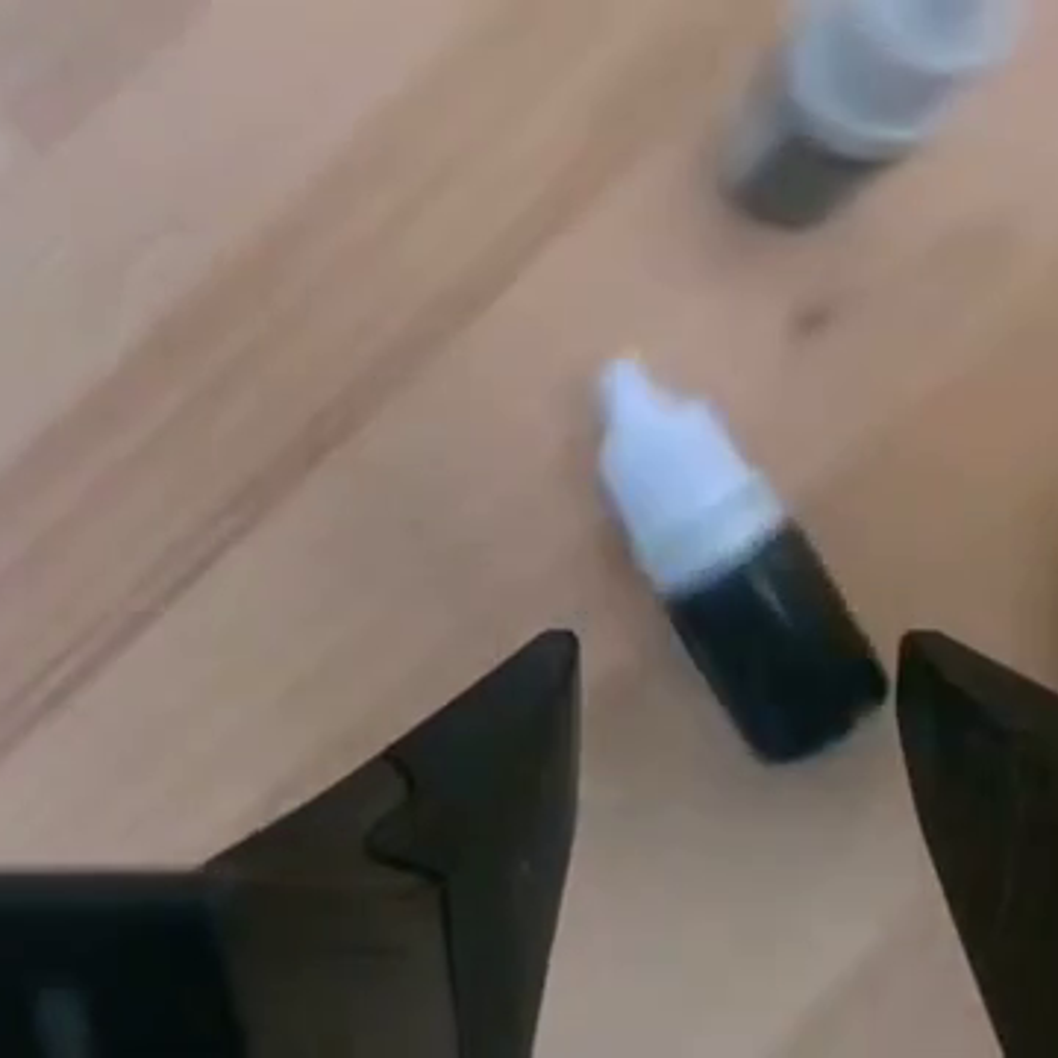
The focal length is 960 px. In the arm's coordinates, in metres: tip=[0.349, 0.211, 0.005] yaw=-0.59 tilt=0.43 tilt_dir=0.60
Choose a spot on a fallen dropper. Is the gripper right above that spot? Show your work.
Fallen dropper: at (730, 603)
Where the gripper would land: (722, 688)
Error right in the image ≈ 0.000 m
Error up in the image ≈ 0.011 m
Image right, in the arm's axes = (cos(yaw), sin(yaw)) = (cos(-0.59), sin(-0.59)) = (0.831, -0.556)
Image up, in the arm's axes = (-sin(yaw), cos(yaw)) = (0.556, 0.831)
Move = error right * image right + error up * image up = 0.000 * (0.831, -0.556) + 0.011 * (0.556, 0.831) = (0.006, 0.009) m
New position = tip + move = (0.349, 0.211) + (0.006, 0.009) = (0.355, 0.220) m
Length of the move = sqrt(0.006^2 + 0.009^2) = 0.011 m
Lined up (within 0.02 m)? 0.011 < 0.02, so yes
